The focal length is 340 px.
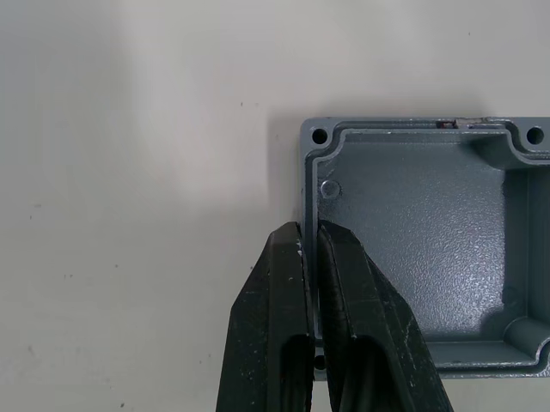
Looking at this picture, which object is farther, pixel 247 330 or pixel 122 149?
pixel 122 149

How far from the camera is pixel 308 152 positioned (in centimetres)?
8.7

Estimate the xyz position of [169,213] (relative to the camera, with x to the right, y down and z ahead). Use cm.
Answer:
(-3.2, 0.3, 10.4)

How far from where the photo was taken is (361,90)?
0.10 metres

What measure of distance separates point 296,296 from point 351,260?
1.5 centimetres

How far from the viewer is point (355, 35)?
0.10m

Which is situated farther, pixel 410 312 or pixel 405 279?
pixel 405 279

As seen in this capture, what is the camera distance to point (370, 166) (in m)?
0.10

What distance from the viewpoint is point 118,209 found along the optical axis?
10.3 cm

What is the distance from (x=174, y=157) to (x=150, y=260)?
33mm

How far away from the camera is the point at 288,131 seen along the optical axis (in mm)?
104

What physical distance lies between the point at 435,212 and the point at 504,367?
45 mm

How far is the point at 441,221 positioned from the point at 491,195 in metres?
0.02

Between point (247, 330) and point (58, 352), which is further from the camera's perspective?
point (58, 352)

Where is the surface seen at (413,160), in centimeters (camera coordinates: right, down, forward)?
(4.1, -1.3, 10.0)

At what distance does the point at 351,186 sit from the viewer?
0.10 m

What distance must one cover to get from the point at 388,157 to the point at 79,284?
0.10m

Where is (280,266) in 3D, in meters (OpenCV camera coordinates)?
(0.001, 0.013, 0.073)

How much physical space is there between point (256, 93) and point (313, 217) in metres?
0.04

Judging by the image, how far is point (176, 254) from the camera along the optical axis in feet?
0.34

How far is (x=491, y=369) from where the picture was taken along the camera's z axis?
8.8cm
